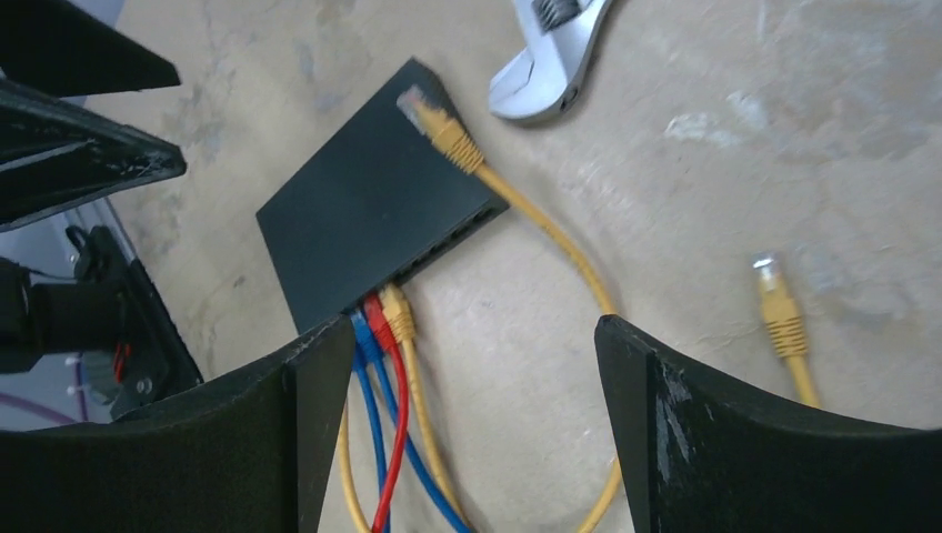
> If you want to line up with the yellow plug @ 780,305, is it a left or a right move?
right
> How much farther forward along the gripper's axis is the yellow plug @ 780,305 than the fingertips?
approximately 0.039 meters
